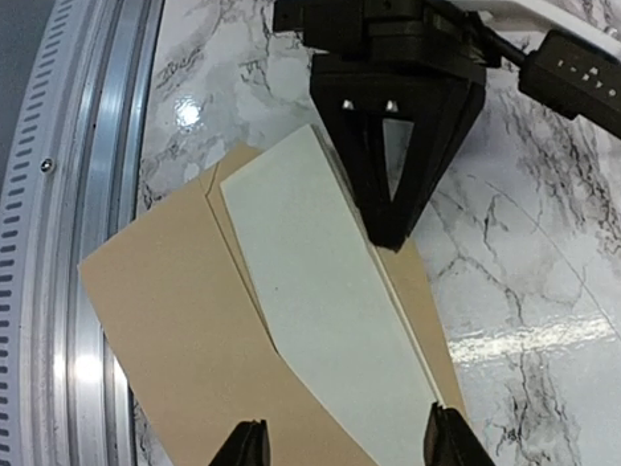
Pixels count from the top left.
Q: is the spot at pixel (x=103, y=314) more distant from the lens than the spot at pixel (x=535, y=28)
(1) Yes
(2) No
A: 1
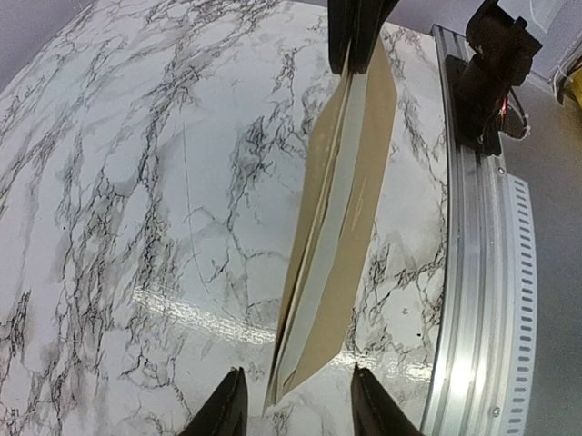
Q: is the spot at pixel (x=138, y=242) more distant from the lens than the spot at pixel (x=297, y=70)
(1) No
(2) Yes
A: 1
